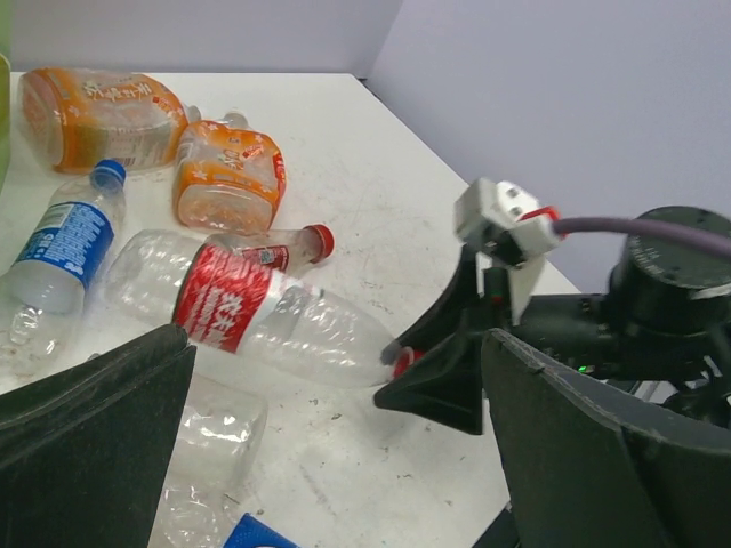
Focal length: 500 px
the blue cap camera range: 486 mm
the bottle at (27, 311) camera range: 358 mm
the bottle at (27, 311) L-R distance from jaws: Left 232 mm
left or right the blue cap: Left
